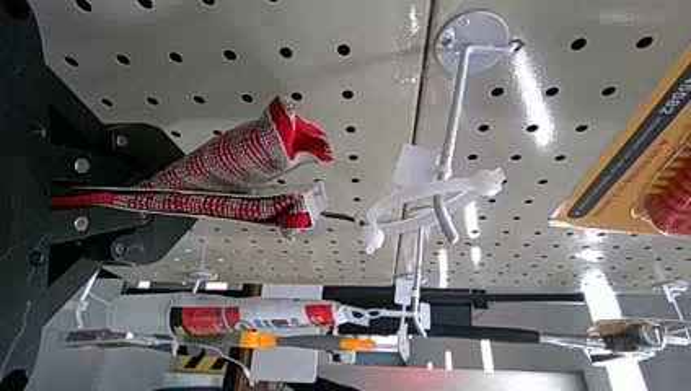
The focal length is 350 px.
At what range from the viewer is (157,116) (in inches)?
8.63

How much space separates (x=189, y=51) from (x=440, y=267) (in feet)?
1.162

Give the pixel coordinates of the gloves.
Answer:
(235,160)

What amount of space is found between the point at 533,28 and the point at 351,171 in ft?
0.473

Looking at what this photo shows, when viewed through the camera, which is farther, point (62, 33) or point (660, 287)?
point (660, 287)

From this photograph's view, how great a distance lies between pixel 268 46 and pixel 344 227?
0.203 m

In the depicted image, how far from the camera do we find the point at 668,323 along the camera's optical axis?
15.58 inches

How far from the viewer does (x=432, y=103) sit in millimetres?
203

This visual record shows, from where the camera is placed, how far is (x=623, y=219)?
14.7 centimetres

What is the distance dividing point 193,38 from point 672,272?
54.1 cm

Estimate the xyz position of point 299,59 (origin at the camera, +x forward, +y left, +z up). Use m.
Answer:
(0.181, 0.024, 0.069)

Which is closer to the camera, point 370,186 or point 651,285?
point 370,186

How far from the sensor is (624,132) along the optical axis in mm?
117

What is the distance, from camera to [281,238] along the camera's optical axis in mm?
370

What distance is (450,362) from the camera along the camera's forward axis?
218.9 cm

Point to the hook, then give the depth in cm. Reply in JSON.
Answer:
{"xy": [455, 114], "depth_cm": 14.5}

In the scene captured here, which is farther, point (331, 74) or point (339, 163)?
point (339, 163)

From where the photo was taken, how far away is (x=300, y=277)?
0.477 metres

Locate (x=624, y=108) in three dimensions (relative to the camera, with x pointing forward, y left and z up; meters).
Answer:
(0.201, -0.160, 0.050)
